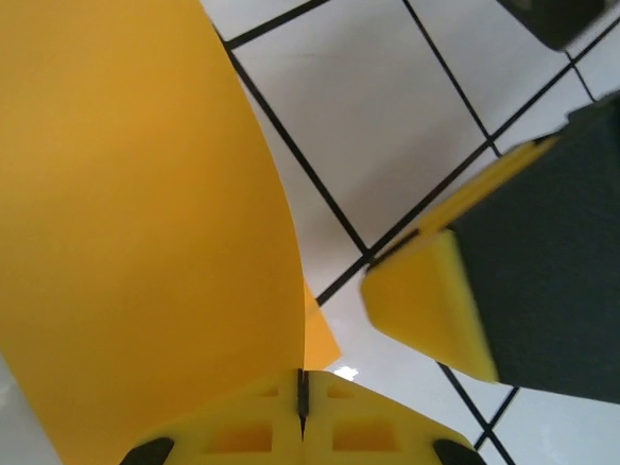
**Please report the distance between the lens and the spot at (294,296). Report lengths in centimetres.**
16.0 cm

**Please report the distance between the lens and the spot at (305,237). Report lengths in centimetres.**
16.5 cm

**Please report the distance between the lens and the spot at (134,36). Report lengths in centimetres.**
14.6 cm

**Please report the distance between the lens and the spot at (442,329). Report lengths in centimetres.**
9.8 cm

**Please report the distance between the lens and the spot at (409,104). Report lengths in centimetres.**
19.9 cm

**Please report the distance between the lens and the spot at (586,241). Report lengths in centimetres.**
8.0 cm

